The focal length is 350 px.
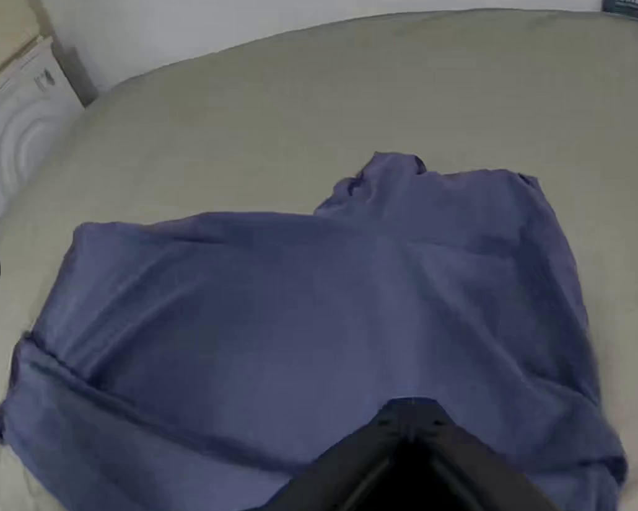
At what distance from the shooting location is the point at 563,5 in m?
0.559

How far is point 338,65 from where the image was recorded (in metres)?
0.559

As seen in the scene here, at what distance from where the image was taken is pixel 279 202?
0.366 meters

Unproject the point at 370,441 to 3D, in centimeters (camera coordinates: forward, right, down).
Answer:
(8.0, 1.1, 4.7)

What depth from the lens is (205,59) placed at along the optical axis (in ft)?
3.056

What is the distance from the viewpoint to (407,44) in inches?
21.55

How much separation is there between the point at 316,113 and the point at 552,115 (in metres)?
0.307

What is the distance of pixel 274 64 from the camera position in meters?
0.668

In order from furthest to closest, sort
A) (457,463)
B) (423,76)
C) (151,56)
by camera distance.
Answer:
(151,56), (423,76), (457,463)

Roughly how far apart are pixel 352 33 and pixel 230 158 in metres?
0.452

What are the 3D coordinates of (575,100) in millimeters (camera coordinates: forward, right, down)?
(322, 304, -196)

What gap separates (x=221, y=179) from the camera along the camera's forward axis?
1.421 ft

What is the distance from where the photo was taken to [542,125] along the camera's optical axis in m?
0.313

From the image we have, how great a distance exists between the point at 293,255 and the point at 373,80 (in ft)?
1.186

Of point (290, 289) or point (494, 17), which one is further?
point (494, 17)

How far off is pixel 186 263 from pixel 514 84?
43.9cm

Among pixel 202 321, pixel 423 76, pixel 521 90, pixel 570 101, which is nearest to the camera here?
pixel 202 321

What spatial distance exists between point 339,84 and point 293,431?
1.585 ft

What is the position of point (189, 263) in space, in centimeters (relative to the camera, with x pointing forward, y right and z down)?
(27.7, -10.5, 0.7)

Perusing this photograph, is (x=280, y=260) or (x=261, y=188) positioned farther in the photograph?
(x=261, y=188)

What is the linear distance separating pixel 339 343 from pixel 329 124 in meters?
0.312

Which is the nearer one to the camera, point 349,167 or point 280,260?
point 280,260

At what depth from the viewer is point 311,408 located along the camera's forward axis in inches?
7.86
